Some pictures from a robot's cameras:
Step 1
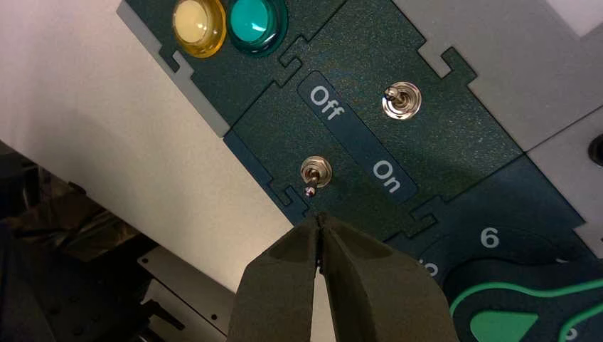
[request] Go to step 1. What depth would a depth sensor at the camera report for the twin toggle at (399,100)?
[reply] 14.0 centimeters
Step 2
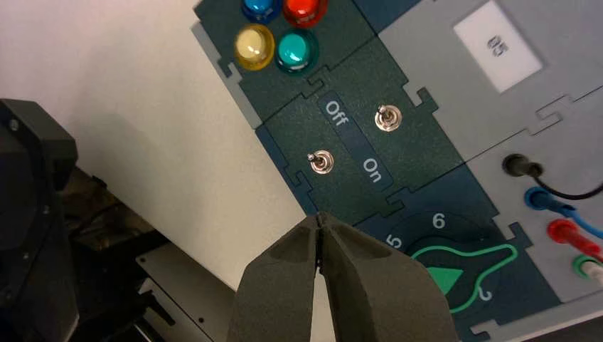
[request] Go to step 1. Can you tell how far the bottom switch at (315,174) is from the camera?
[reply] 16.3 centimeters
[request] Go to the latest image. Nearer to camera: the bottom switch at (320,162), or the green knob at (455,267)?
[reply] The green knob
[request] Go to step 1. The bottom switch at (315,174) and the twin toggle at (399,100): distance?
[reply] 5.6 centimeters
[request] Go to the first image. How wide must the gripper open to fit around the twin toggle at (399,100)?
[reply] 1.8 centimeters
